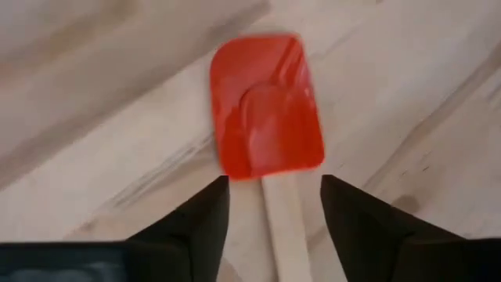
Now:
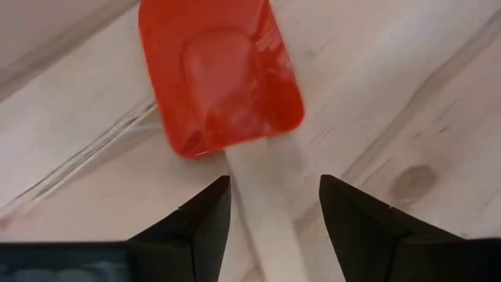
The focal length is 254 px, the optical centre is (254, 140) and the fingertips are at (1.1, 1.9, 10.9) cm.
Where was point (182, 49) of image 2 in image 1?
[241, 96]
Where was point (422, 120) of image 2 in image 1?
[411, 159]
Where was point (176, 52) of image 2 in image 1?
[236, 98]
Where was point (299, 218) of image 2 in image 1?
[312, 235]
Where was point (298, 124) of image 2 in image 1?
[319, 161]
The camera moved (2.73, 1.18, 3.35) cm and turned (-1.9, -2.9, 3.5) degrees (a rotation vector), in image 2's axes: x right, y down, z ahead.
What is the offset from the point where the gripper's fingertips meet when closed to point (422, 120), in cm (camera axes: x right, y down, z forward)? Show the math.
Same point in image 1: (411, 159)
Lens distortion: small
Without the rotation = (411, 159) rotated by (1.9, 2.9, -3.5) degrees = (430, 141)
Disparity in y = 141 − 120 = 21 px
Pixels from centre = 141 − 140 = 1 px
Depth = (focal length × move down − pixels from centre × move ahead) / disparity = (254 × 1.18 − 1 × 3.35) / 21 = (299.72 − 3.35) / 21 = 296.37 / 21 = 14.1 cm
Right of the camera = (x − centre x) × depth / focal length = (422 − 254) × 14.1 / 254 = 9.3 cm
Down from the camera = (y − centre y) × depth / focal length = (120 − 140) × 14.1 / 254 = -1.1 cm
From the fingertips = (right, down, depth) − fingertips = (9.3, -1.1, 14.1) − (1.1, 1.9, 10.9) = (8.2, -3.0, 3.2) cm
Between the fingers? no
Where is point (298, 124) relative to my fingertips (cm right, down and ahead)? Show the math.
Same point in image 1: (319, 161)
Lens distortion: small
Without the rotation = (319, 161) rotated by (1.9, 2.9, -3.5) degrees = (334, 148)
Disparity in x = 334 − 298 = 36 px
Pixels from centre = 334 − 254 = 80 px
Depth = (focal length × move right − pixels from centre × move ahead) / disparity = (254 × 2.73 − 80 × 3.35) / 36 = (693.42 − 268) / 36 = 425.42 / 36 = 11.8 cm
Right of the camera = (x − centre x) × depth / focal length = (298 − 254) × 11.8 / 254 = 2.0 cm
Down from the camera = (y − centre y) × depth / focal length = (124 − 140) × 11.8 / 254 = -0.7 cm
From the fingertips = (right, down, depth) − fingertips = (2.0, -0.7, 11.8) − (1.1, 1.9, 10.9) = (0.9, -2.6, 0.9) cm
Between the fingers? no
